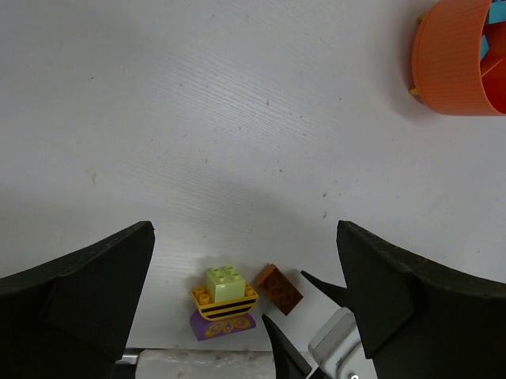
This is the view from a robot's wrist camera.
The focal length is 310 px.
Q1. What 3D move in camera directions (left/right, up/down, forward/back) takes the orange-brown brick at (x=271, y=282) to the position of the purple brick at (x=206, y=329)?
A1. Left: 0.066 meters, down: 0.031 meters, back: 0.054 meters.

Q2. If the gripper fingers can only open to 0.02 meters, is the pale green brick at (x=225, y=286) too wide to fit between them?
A2. Yes.

Q3. In the robot's view, is the orange-brown brick at (x=271, y=282) wider than 0.044 meters?
A3. No.

